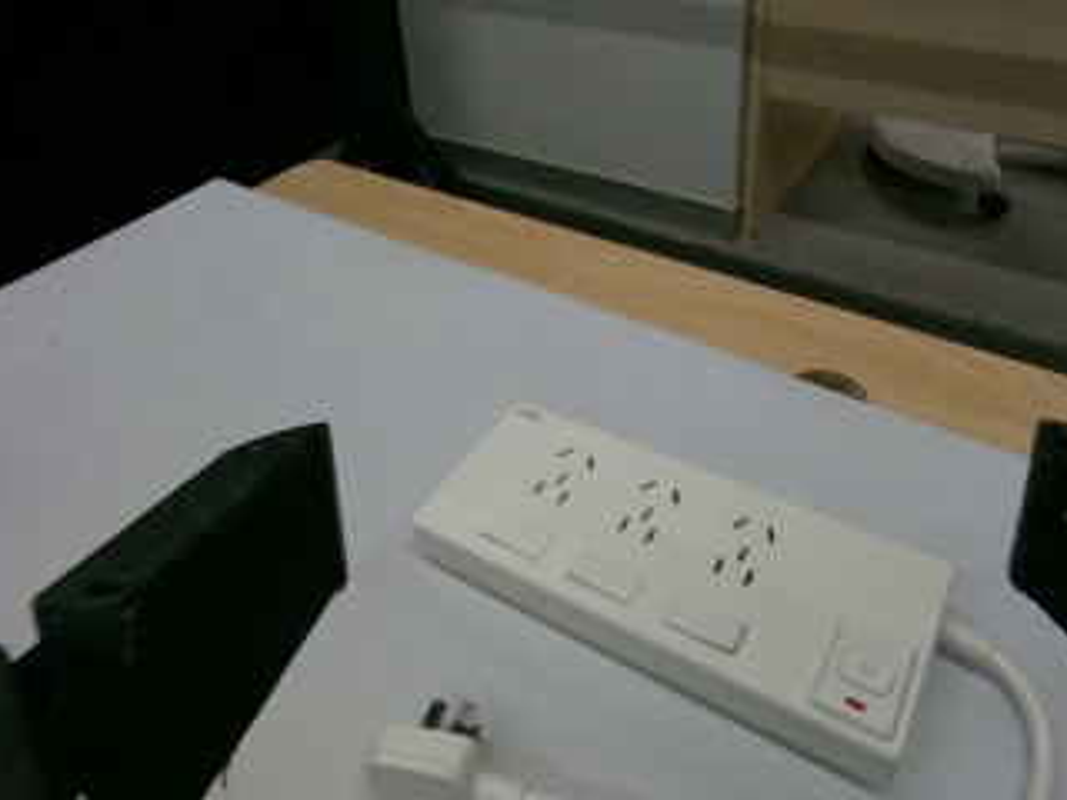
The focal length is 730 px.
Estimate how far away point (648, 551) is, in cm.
29.9
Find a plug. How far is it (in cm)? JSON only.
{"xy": [425, 755], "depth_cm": 23.6}
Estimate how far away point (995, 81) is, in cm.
120.9
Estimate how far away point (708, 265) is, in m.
1.58
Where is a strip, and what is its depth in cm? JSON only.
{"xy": [691, 585], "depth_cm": 28.5}
